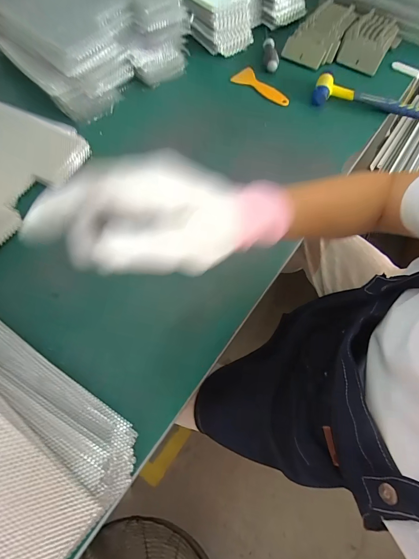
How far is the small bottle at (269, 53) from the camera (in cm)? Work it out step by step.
Edges: (270, 37), (271, 73)
Real size ~ 7.3 cm
Apparent size = sqrt((271 - 270)**2 + (73 - 37)**2) = 36 px
Focal length ~ 300 px
Distance from the camera = focal length * real size / apparent size = 300 * 7.3 / 36 = 60.8 cm
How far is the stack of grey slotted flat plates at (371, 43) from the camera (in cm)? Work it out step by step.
Edges: (382, 14), (357, 72)
Real size ~ 13.1 cm
Apparent size = sqrt((382 - 357)**2 + (72 - 14)**2) = 63 px
Distance from the camera = focal length * real size / apparent size = 300 * 13.1 / 63 = 62.4 cm
